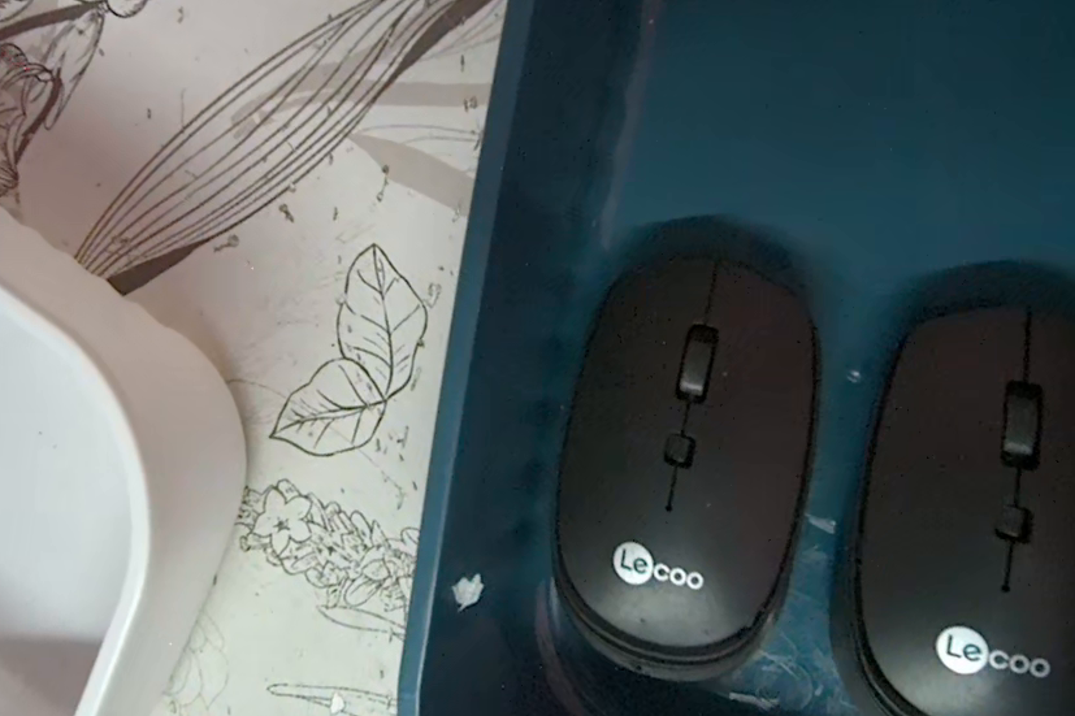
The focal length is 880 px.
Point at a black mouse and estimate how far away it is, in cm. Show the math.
Location: (686, 448)
Endpoints: (565, 446), (803, 485)
Size in pixels = sqrt((803 - 565)**2 + (485 - 446)**2) = 241 px
Real size ~ 5.5 cm
Distance from the camera = focal length * real size / size in pixels = 880 * 5.5 / 241 = 20.1 cm
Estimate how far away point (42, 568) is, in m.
0.30
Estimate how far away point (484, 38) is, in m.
0.24
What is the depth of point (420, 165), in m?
0.25
